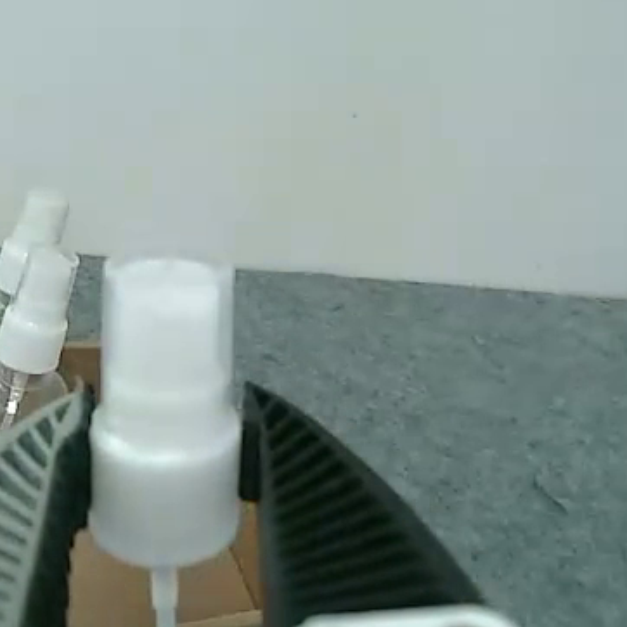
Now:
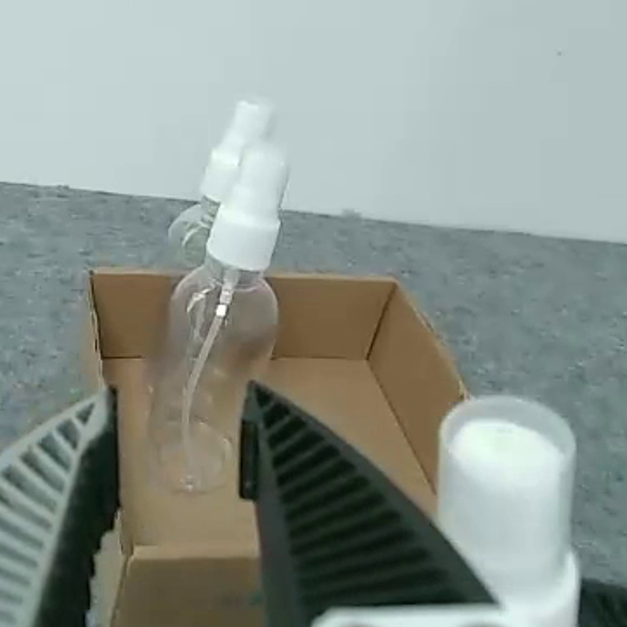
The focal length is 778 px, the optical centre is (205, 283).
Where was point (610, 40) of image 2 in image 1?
[400, 104]
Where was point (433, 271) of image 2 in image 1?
[245, 314]
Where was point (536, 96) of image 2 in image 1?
[337, 150]
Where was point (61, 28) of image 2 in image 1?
out of view
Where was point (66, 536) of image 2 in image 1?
on the gripper
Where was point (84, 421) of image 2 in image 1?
on the gripper
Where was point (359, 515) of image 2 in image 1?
on the gripper
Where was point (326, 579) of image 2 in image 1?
on the gripper
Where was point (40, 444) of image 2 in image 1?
on the gripper
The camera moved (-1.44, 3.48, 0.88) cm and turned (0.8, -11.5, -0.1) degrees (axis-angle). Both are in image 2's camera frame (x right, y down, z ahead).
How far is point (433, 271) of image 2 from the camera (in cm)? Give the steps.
In image 1: (245, 314)
Lens distortion: small
With the camera's turn undone = (245, 314) rotated by (-0.8, 11.5, 0.1) degrees = (405, 326)
Parallax in y = 326 - 271 = 55 px
Pixels from centre = 326 - 283 = 43 px
Depth = (focal length * move down - pixels from centre * move ahead) / parallax = (778 * 3.48 - 43 * 0.88) / 55 = (2707.44 - 37.84) / 55 = 2669.6 / 55 = 48.5 cm
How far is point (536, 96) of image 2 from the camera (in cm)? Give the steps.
In image 1: (337, 150)
Lens distortion: small
With the camera's turn undone = (337, 150) rotated by (-0.8, 11.5, 0.1) degrees = (505, 154)
Parallax in y = 154 - 96 = 58 px
Pixels from centre = 154 - 283 = -129 px
Depth = (focal length * move down - pixels from centre * move ahead) / parallax = (778 * 3.48 - (-129) * 0.88) / 58 = (2707.44 - (-113.52)) / 58 = 2820.96 / 58 = 48.6 cm
